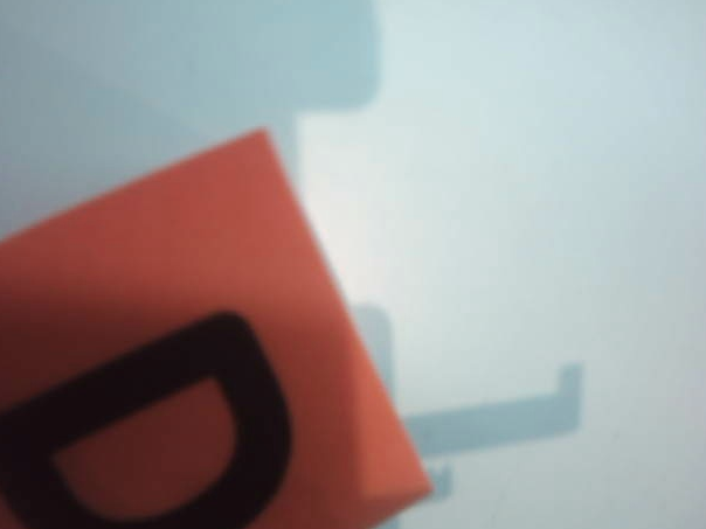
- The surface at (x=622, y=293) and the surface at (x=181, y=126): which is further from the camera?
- the surface at (x=622, y=293)
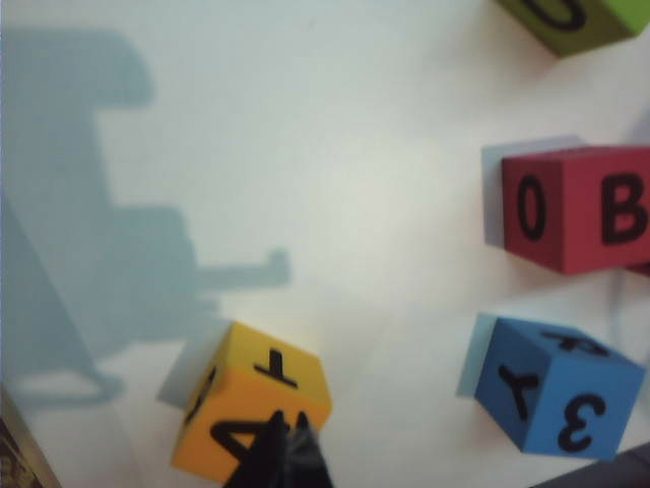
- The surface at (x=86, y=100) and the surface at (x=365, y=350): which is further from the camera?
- the surface at (x=365, y=350)
